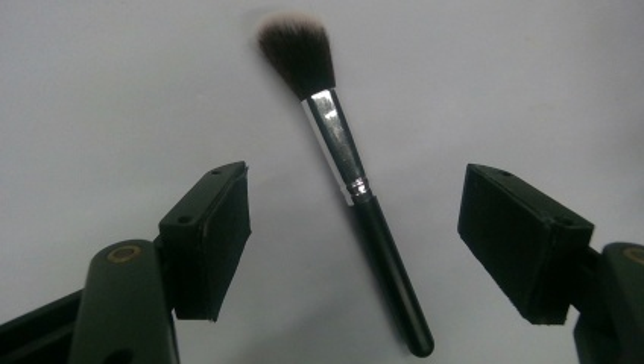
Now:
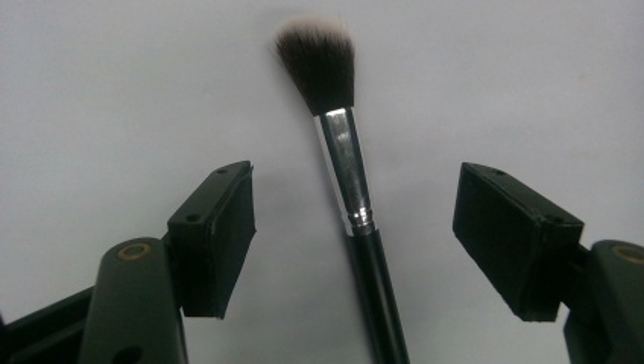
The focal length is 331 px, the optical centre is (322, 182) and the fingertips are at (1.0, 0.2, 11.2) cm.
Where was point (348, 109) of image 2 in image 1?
[332, 90]
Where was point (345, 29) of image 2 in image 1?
[317, 20]
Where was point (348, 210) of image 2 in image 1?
[346, 181]
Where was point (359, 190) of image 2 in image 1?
[353, 161]
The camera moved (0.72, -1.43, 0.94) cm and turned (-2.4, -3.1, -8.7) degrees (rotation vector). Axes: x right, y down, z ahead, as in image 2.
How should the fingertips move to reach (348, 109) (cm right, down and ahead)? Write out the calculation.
Same point in image 1: (332, 90)
Lens distortion: small
Without the rotation = (332, 90) rotated by (2.4, 3.1, 8.7) degrees = (365, 78)
Shift in y = 78 - 109 = -31 px
Pixels from centre = 78 - 182 = -104 px
Depth = (focal length · move down - pixels from centre · move ahead) / shift = (331 · (-1.43) - (-104) · 0.94) / (-31) = (-473.33 - (-97.76)) / (-31) = -375.57 / (-31) = 12.1 cm
Right of the camera = (x - centre x) · depth / focal length = (348 - 322) · 12.1 / 331 = 1.0 cm
Down from the camera = (y - centre y) · depth / focal length = (109 - 182) · 12.1 / 331 = -2.7 cm
Offset = (right, down, depth) - fingertips = (1.0, -2.7, 12.1) - (1.0, 0.2, 11.2) = (0.0, -2.9, 0.9) cm
Would closing now pinch that exact spot? no
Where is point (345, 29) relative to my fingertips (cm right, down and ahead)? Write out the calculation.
Same point in image 1: (317, 20)
Lens distortion: small
Without the rotation = (317, 20) rotated by (2.4, 3.1, 8.7) degrees = (361, 5)
Shift in y = 5 - 29 = -24 px
Pixels from centre = 5 - 182 = -177 px
Depth = (focal length · move down - pixels from centre · move ahead) / shift = (331 · (-1.43) - (-177) · 0.94) / (-24) = (-473.33 - (-166.38)) / (-24) = -306.95 / (-24) = 12.8 cm
Right of the camera = (x - centre x) · depth / focal length = (345 - 322) · 12.8 / 331 = 0.9 cm
Down from the camera = (y - centre y) · depth / focal length = (29 - 182) · 12.8 / 331 = -5.9 cm
Offset = (right, down, depth) - fingertips = (0.9, -5.9, 12.8) - (1.0, 0.2, 11.2) = (-0.1, -6.1, 1.6) cm
Would closing now pinch that exact spot? no
